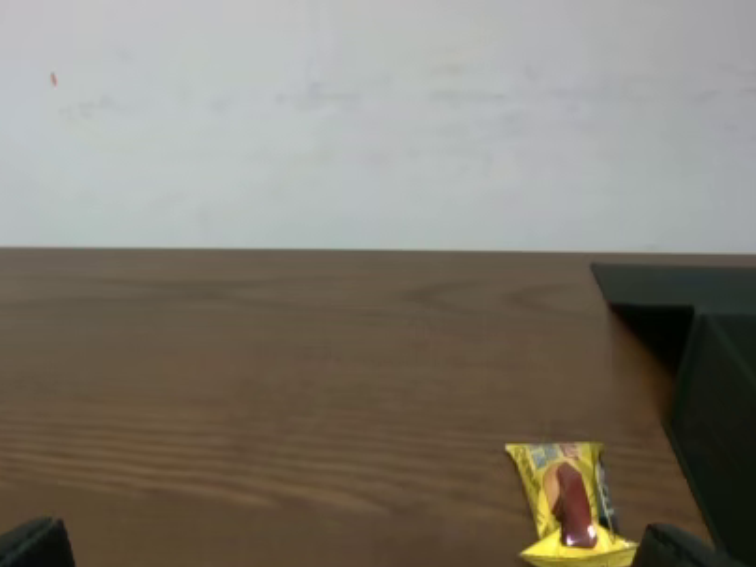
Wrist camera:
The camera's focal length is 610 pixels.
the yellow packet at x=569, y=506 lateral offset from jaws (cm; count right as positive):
10.4
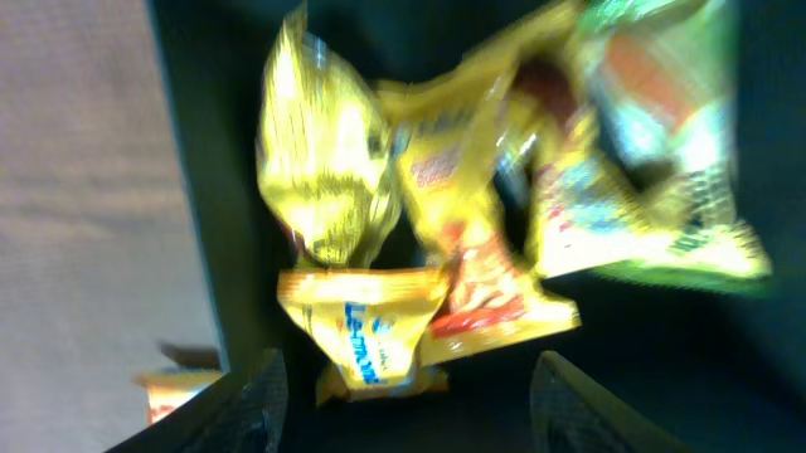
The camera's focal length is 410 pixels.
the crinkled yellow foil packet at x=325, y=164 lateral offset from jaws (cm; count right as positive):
-3.3
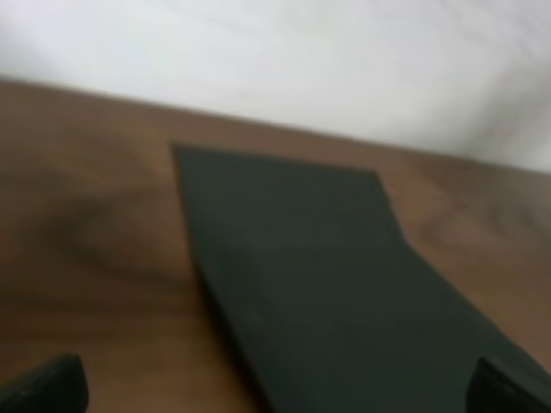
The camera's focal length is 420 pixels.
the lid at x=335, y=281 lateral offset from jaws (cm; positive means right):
4.4
